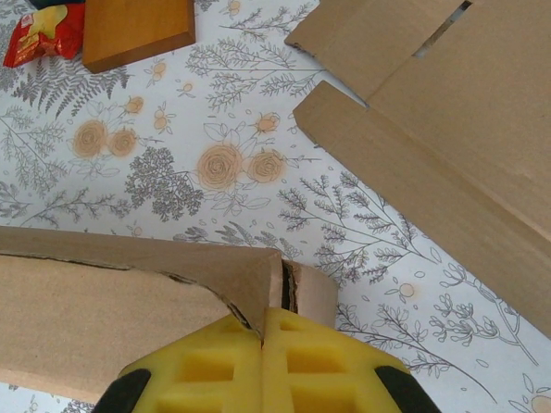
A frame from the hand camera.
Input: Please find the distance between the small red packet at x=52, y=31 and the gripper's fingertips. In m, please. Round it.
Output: The distance from the fingertips to the small red packet at x=52, y=31 is 0.40 metres.
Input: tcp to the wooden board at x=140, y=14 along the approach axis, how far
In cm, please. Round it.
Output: The wooden board at x=140, y=14 lies ahead of the gripper tips, along the gripper axis, by 33 centimetres.
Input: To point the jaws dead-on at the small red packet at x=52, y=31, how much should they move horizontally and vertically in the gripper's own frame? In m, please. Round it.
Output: To center the small red packet at x=52, y=31 on the tool axis, the gripper moves 0.21 metres to the left and 0.06 metres up.
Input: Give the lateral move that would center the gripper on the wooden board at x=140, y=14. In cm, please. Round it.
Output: The horizontal offset in the image from the tool tip to the wooden board at x=140, y=14 is 12 centimetres to the left.
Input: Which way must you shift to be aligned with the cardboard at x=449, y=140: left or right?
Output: With the gripper as reference, the cardboard at x=449, y=140 sits to the right.
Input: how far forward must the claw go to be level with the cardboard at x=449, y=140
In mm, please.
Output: Depth-wise, along the approach, the cardboard at x=449, y=140 lies in front of the fingers by 174 millimetres.
